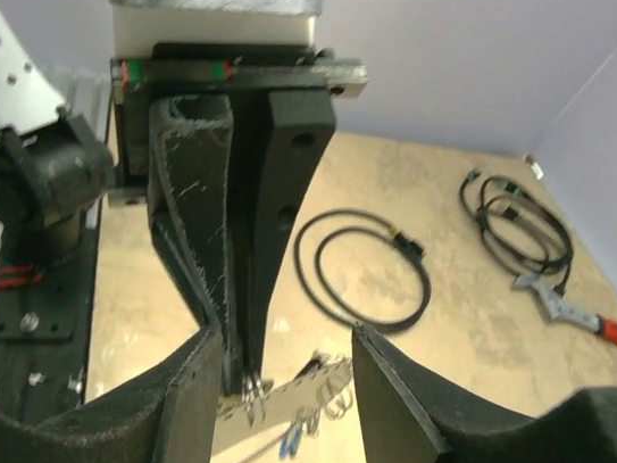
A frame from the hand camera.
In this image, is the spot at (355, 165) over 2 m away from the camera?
no
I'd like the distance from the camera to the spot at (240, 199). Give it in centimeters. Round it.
roughly 17 cm
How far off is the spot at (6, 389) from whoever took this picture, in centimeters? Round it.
roughly 37 cm
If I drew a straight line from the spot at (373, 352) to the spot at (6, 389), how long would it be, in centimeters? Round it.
roughly 38 cm
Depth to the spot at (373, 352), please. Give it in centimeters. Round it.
roughly 11 cm
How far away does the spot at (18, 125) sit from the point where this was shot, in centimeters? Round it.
roughly 35 cm
